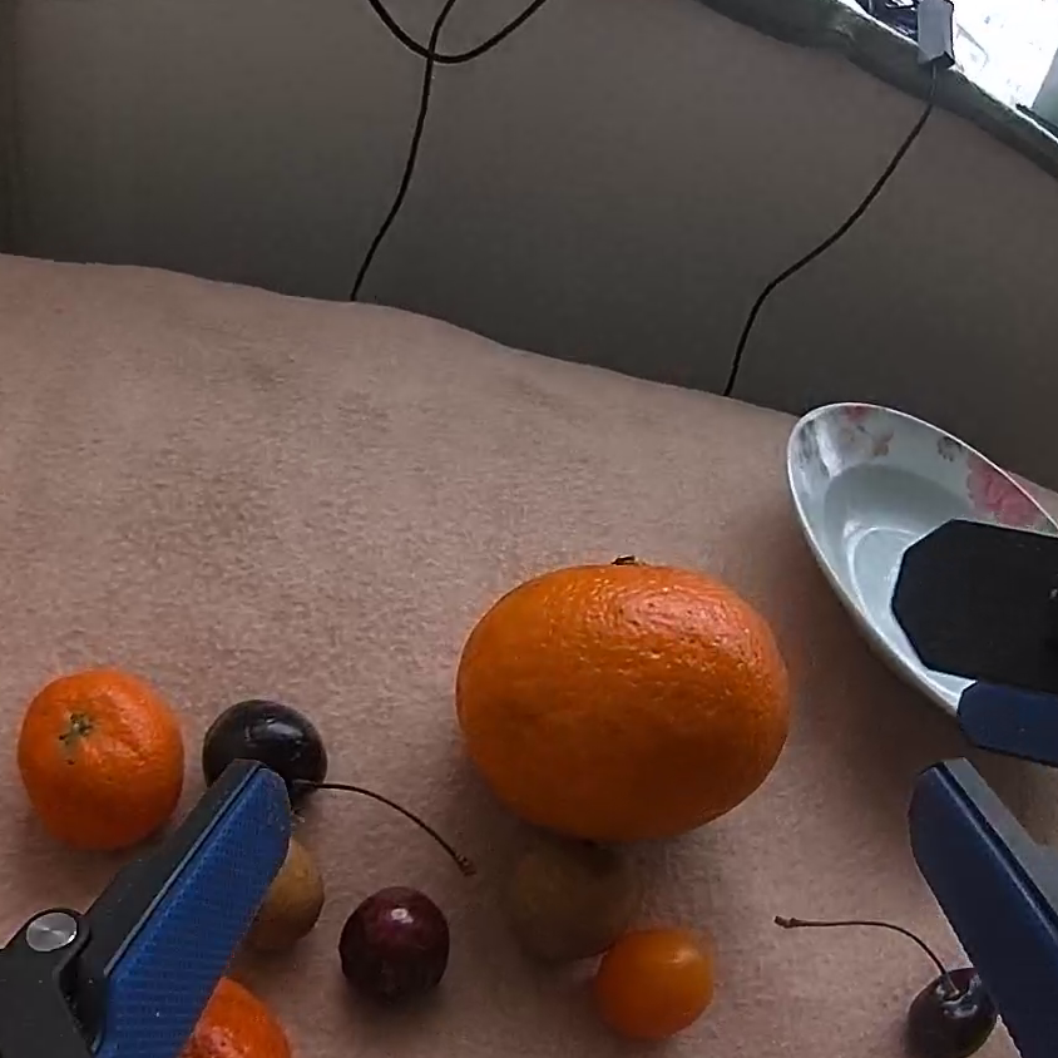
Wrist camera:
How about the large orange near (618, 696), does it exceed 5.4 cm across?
Yes
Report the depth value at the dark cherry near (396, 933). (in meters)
0.13 m
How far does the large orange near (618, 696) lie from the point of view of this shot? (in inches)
6 in
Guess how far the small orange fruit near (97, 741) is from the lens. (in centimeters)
12 cm
